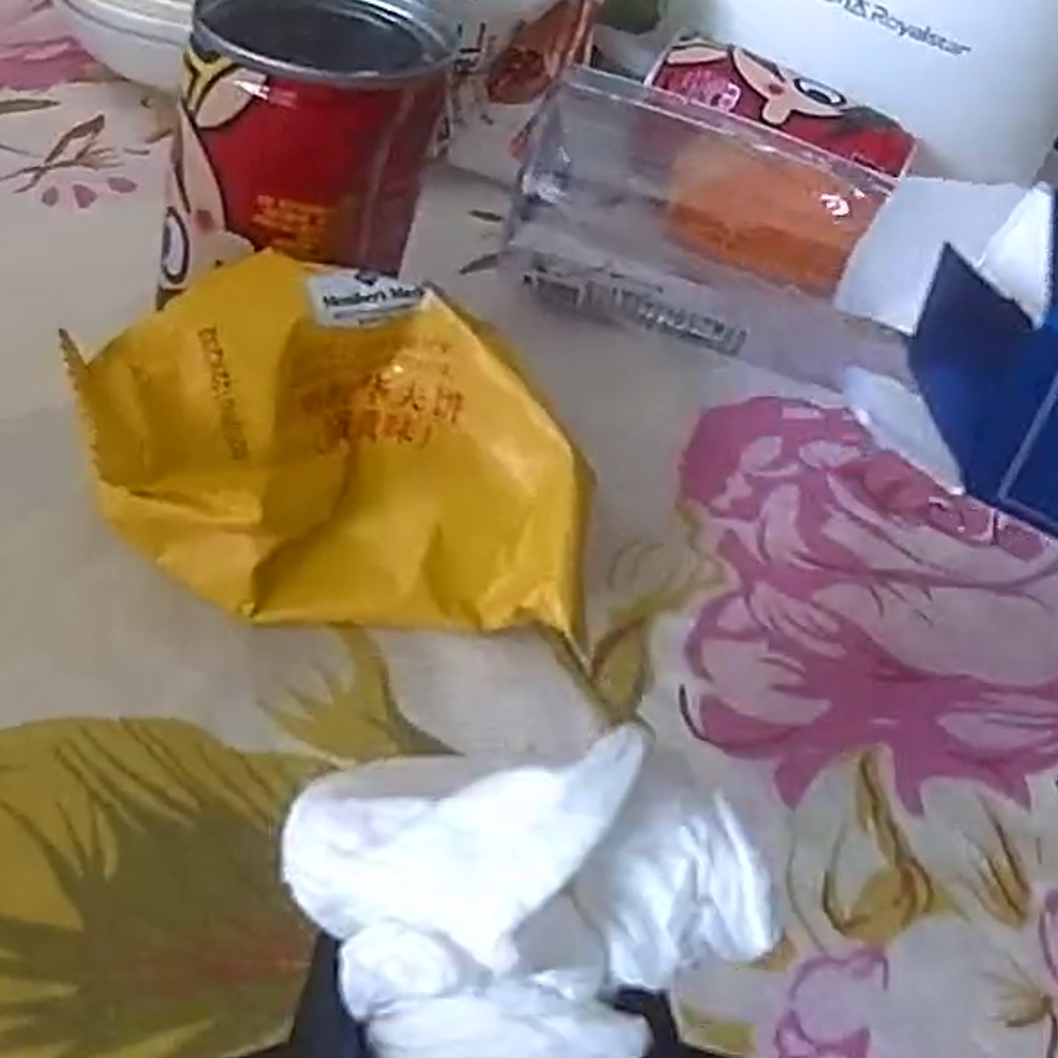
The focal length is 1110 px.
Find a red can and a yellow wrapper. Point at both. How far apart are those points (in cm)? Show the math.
Red can: pixel (312, 103), depth ≈ 17.2 cm
Yellow wrapper: pixel (312, 442), depth ≈ 19.3 cm
Offset in the image plane ≈ 5.8 cm
Depth offset = 19.3 - 17.2 = 2.1 cm
Total distance = sqrt(offset in the image plane^2 + depth offset^2) = sqrt(5.8^2 + 2.1^2) = 6.2 cm
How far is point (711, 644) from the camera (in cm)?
22.1
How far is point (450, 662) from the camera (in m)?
0.20
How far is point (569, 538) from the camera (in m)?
0.20
